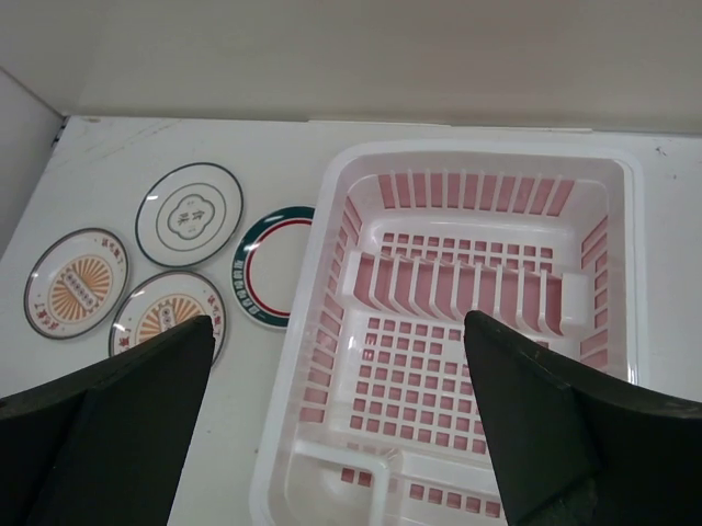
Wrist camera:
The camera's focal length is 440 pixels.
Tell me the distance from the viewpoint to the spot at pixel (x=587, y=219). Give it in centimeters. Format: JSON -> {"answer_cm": 49}
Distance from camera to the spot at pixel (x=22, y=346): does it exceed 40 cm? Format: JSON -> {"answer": true}
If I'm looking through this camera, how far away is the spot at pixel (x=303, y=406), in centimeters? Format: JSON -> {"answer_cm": 43}
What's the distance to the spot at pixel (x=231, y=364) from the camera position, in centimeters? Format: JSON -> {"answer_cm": 57}
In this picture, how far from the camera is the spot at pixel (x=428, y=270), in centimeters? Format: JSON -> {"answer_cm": 55}
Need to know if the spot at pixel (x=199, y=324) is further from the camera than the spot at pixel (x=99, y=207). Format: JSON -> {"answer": false}
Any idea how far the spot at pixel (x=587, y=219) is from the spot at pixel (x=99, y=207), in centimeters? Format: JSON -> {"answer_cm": 73}
